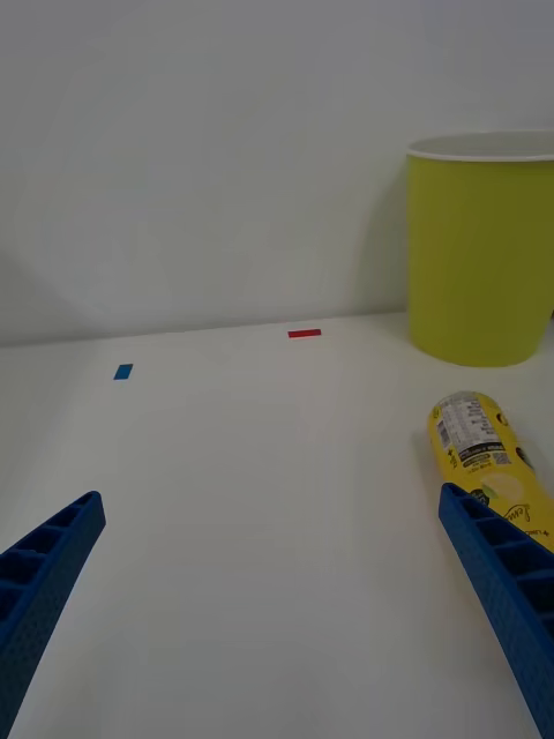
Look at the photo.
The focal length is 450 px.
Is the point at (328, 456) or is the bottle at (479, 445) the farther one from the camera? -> point at (328, 456)
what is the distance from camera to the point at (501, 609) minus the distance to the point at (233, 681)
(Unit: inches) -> -6.8
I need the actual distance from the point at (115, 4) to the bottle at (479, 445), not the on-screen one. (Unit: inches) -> 21.7
